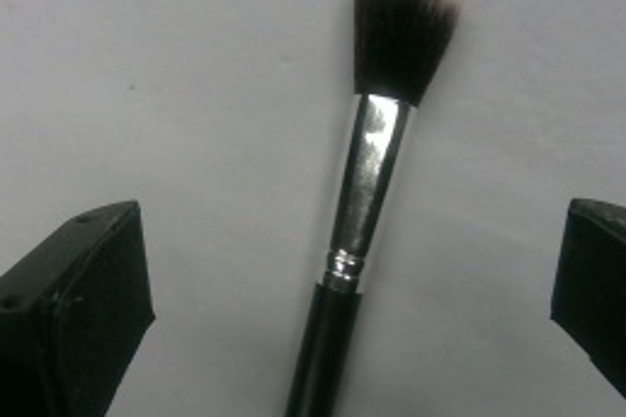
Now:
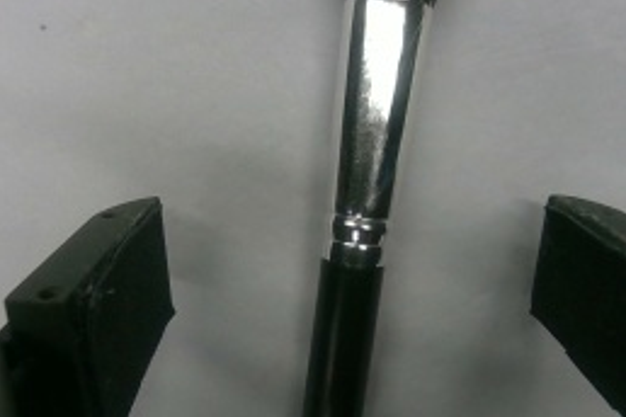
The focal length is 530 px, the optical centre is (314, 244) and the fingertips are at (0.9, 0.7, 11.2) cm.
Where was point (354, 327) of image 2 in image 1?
[333, 336]
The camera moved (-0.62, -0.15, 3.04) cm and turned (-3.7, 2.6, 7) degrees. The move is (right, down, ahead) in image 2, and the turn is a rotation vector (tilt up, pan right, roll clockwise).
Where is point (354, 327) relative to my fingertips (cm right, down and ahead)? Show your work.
In image 1: (333, 336)
Lens distortion: small
Without the rotation = (333, 336) rotated by (3.7, -2.6, -7) degrees = (318, 300)
Parallax in x = 318 - 354 = -36 px
Pixels from centre = 318 - 314 = 4 px
Depth = (focal length · move right - pixels from centre · move ahead) / parallax = (530 · (-0.62) - 4 · 3.04) / (-36) = (-328.6 - 12.16) / (-36) = -340.76 / (-36) = 9.5 cm
Right of the camera = (x - centre x) · depth / focal length = (354 - 314) · 9.5 / 530 = 0.7 cm
Down from the camera = (y - centre y) · depth / focal length = (327 - 244) · 9.5 / 530 = 1.5 cm
From the fingertips = (right, down, depth) - fingertips = (0.7, 1.5, 9.5) - (0.9, 0.7, 11.2) = (-0.2, 0.8, -1.7) cm
Between the fingers? yes
